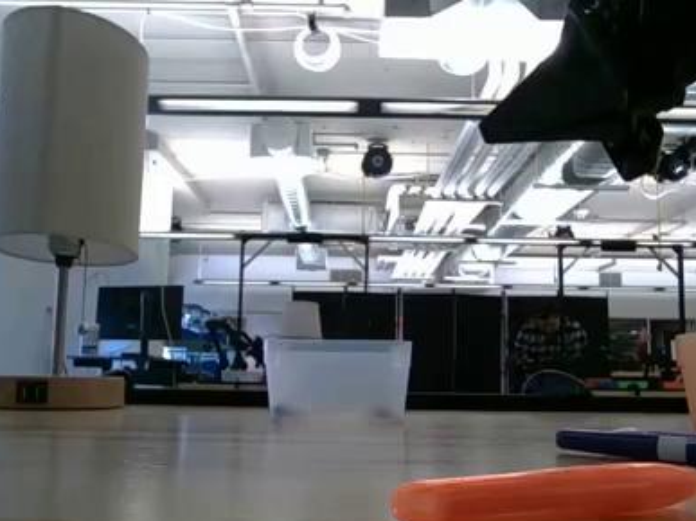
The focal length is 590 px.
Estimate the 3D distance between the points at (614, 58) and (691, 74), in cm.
5.2
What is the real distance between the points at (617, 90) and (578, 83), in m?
0.023
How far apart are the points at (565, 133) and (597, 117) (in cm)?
1.8
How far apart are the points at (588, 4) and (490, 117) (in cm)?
10.5
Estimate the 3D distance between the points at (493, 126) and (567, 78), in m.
0.045
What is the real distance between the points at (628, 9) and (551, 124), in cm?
6.7
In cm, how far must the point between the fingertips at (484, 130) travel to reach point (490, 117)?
0.8
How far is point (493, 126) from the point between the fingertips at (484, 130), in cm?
0.8
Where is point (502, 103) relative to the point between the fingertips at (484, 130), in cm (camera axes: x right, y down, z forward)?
0.8, -1.3, -0.9
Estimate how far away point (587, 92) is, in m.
0.308
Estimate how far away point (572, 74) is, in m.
0.321
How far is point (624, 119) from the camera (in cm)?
37.4
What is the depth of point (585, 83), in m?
0.310
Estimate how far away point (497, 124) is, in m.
0.340
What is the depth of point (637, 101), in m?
0.340
